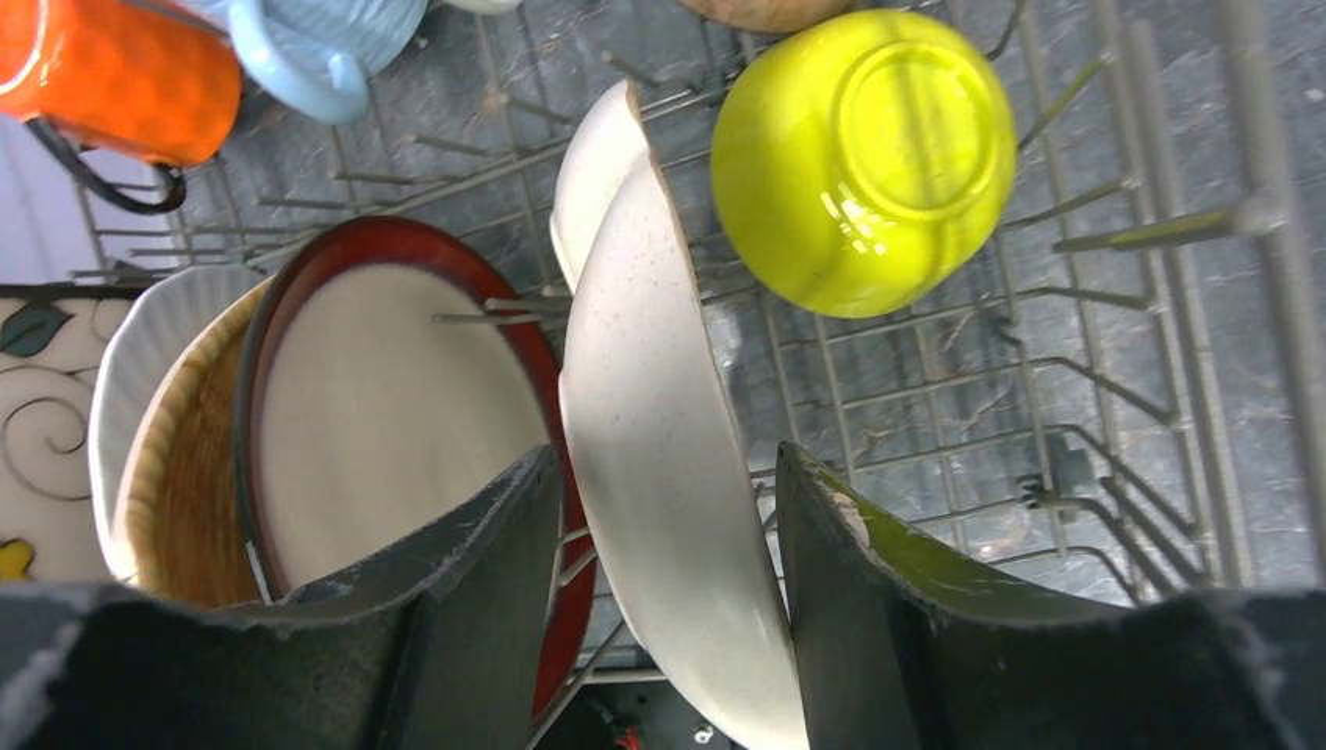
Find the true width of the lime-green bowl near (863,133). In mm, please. 103 millimetres
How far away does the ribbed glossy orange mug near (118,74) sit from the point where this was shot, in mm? 323 millimetres
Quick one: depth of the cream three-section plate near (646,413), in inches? 5.2 inches
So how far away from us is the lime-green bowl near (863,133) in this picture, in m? 0.217 metres
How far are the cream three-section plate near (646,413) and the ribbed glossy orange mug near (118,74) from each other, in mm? 360 millimetres
